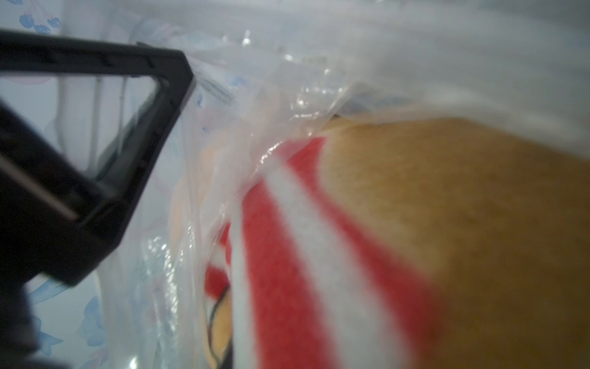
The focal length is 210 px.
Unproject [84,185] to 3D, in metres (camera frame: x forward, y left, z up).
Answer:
(0.065, 0.062, 0.000)

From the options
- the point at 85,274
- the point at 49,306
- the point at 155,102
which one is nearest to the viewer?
the point at 85,274

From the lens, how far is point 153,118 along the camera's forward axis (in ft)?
0.293

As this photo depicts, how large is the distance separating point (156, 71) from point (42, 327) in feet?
2.199

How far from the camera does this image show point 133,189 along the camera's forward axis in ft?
0.261

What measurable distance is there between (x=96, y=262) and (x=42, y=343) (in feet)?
2.149

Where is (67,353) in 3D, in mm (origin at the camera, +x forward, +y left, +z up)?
(461, 481, -353)

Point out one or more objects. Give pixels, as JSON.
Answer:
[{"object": "striped blanket", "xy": [319, 255]}]

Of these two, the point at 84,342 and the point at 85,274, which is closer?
the point at 85,274

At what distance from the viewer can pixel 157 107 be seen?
0.299 feet

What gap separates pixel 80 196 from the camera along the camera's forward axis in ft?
0.212

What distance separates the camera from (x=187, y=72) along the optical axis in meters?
0.097

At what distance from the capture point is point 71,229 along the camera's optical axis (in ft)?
0.209

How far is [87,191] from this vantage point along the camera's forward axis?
2.60 inches

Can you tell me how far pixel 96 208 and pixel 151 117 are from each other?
0.041 meters

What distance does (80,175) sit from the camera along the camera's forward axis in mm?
64

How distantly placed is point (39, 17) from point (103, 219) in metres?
0.693
